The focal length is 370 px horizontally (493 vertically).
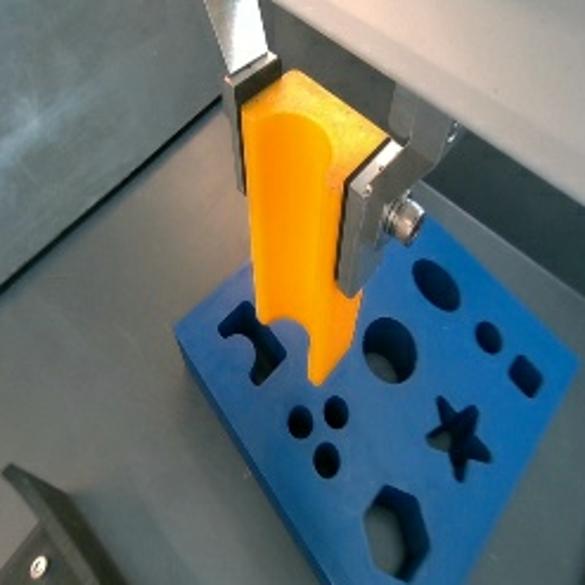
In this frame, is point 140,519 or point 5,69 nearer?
point 140,519

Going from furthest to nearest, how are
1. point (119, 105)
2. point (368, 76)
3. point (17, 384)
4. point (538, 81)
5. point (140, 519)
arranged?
point (368, 76)
point (119, 105)
point (17, 384)
point (140, 519)
point (538, 81)

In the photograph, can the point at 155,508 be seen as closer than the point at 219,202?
Yes

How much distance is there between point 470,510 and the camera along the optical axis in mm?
244

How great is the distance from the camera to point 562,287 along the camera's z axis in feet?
1.253

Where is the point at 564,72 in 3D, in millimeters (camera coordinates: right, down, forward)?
(44, -26, 59)

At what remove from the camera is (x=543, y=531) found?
0.287 m

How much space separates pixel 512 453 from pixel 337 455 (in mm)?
124

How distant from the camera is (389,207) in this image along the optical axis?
11.1 centimetres

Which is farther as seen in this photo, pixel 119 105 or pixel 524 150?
pixel 119 105

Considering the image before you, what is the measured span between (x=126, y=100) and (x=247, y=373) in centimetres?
28.6

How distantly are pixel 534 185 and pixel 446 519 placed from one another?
270 mm

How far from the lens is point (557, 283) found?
0.384 metres

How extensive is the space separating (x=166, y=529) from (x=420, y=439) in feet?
0.635

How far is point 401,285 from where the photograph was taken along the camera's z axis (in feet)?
1.029

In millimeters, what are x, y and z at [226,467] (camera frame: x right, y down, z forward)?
(-53, 106, 295)

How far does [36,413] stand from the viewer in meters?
0.303

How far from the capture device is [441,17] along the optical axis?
0.069 meters

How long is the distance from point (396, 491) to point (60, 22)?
0.452m

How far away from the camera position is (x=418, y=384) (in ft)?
0.913

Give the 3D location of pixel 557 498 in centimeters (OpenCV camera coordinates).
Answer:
(21.3, 12.4, 29.7)

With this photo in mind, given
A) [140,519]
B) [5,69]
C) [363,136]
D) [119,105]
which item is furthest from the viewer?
[119,105]

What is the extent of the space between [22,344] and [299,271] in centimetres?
29.2
